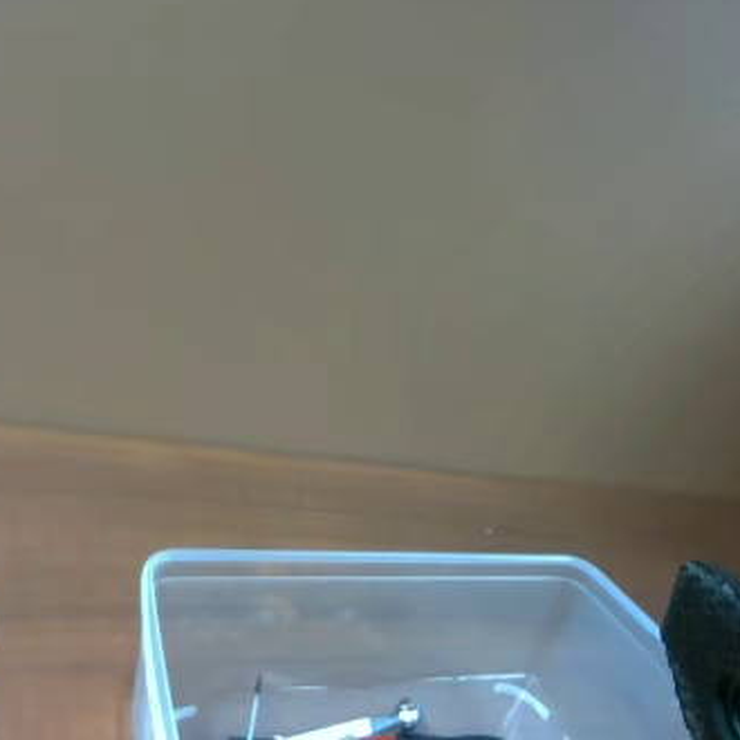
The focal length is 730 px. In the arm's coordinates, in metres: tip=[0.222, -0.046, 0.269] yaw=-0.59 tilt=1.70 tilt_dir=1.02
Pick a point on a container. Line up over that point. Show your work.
Container: pixel (503, 637)
Where the gripper would land: below the picture
Offset right in the picture ≈ 0.197 m
Offset up in the picture ≈ 0.323 m
Picture right, in the arm's axes = (cos(yaw), sin(yaw)) = (cos(-0.59), sin(-0.59)) = (0.831, -0.556)
Picture up, in the arm's axes = (-sin(yaw), cos(yaw)) = (0.556, 0.831)
Move = offset right · picture right + offset up · picture up = 0.197 · (0.831, -0.556) + 0.323 · (0.556, 0.831) = (0.343, 0.159) m
New position = tip + move = (0.222, -0.046) + (0.343, 0.159) = (0.565, 0.113) m
Length of the move = √(0.343² + 0.159²) = 0.378 m
Already lined up (within 0.02 m)? 0.378 ≥ 0.02, so no
